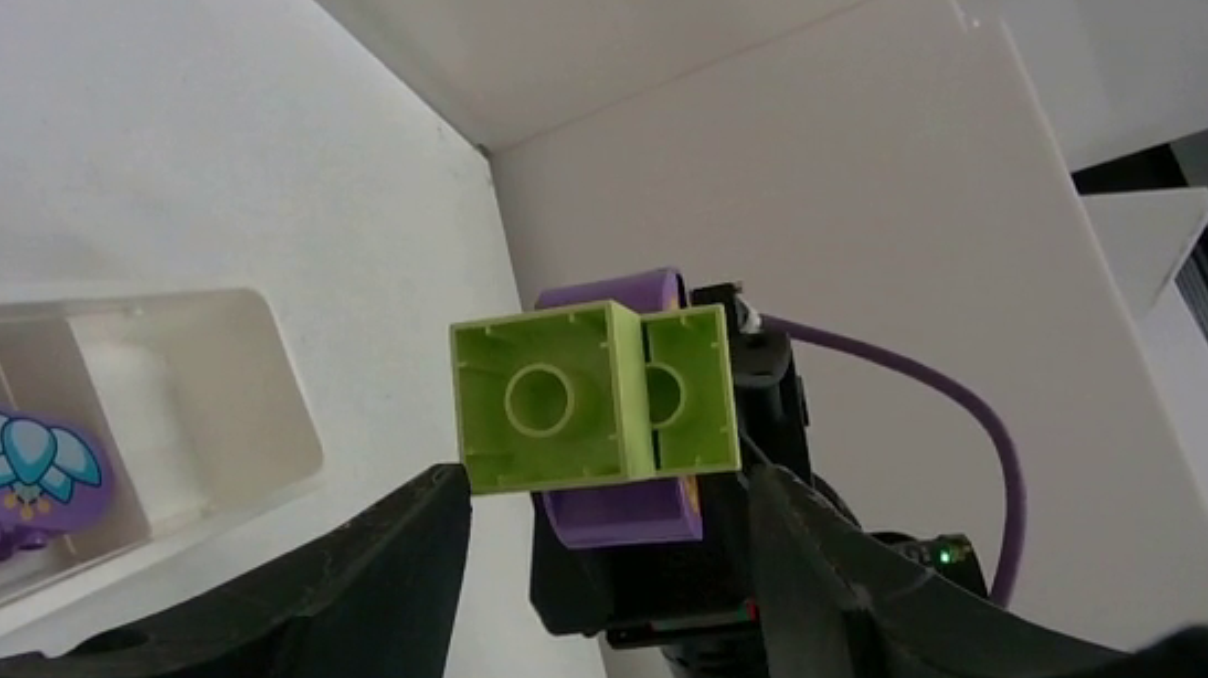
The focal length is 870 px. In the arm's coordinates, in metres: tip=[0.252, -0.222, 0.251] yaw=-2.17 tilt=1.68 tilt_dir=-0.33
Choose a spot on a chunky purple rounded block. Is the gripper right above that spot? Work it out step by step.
Chunky purple rounded block: at (23, 475)
Where the gripper would land: left of the image
Gap right in the image ≈ -0.006 m (measured in the arm's xy plane; from this camera angle, the point appears right of the landing spot)
Gap up in the image ≈ 0.097 m
Image right, in the arm's axes = (cos(yaw), sin(yaw)) = (cos(-2.17), sin(-2.17)) = (-0.564, -0.826)
Image up, in the arm's axes = (-sin(yaw), cos(yaw)) = (0.826, -0.564)
Move = gap right × image right + gap up × image up = -0.006 × (-0.564, -0.826) + 0.097 × (0.826, -0.564) = (0.084, -0.050) m
New position = tip + move = (0.252, -0.222) + (0.084, -0.050) = (0.336, -0.272) m
Length of the move = √(0.084² + (-0.050)²) = 0.098 m
Lined up (within 0.02 m)? 0.098 ≥ 0.02, so no
